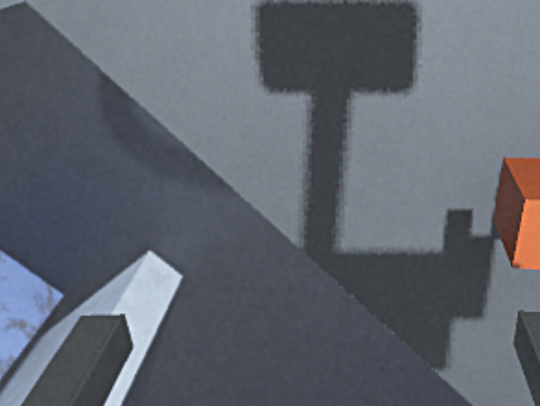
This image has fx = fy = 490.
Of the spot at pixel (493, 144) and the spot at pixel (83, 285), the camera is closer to the spot at pixel (493, 144).
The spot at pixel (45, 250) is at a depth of 157cm.
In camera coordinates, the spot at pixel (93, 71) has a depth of 122cm.
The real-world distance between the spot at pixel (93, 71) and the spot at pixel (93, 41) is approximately 112cm.
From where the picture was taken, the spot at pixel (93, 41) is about 18cm away.
